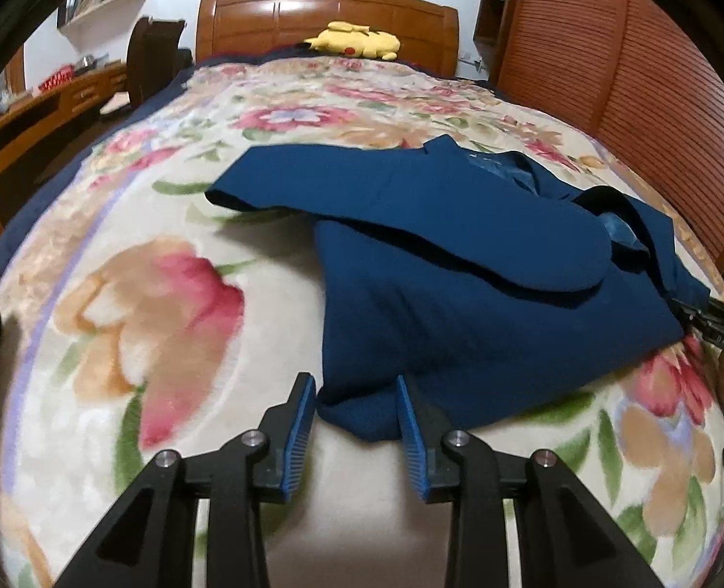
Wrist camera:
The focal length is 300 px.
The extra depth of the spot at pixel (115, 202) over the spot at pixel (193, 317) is 3 inches.
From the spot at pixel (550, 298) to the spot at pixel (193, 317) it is 8 inches.
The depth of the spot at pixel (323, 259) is 5 inches.
